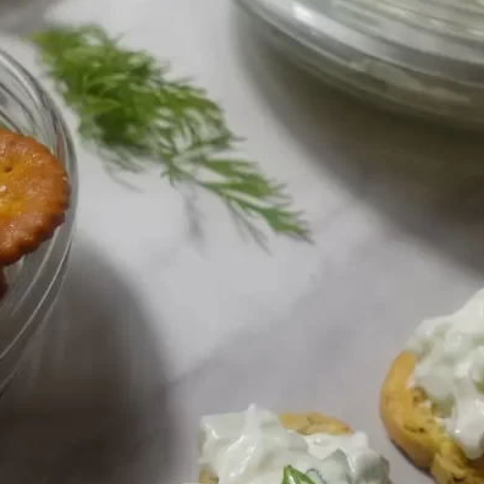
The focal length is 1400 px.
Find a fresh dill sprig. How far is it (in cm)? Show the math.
Location: (161, 126)
Endpoints: (39, 33), (307, 236)
Apparent span = √((307 - 39)² + (236 - 33)²) = 336 px
Real span ≈ 7.9 cm
Distance = focal length · real span / apparent span = 1400 · 7.9 / 336 = 32.9 cm
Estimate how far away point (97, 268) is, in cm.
30.2
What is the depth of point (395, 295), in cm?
29.7
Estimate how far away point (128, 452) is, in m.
0.269
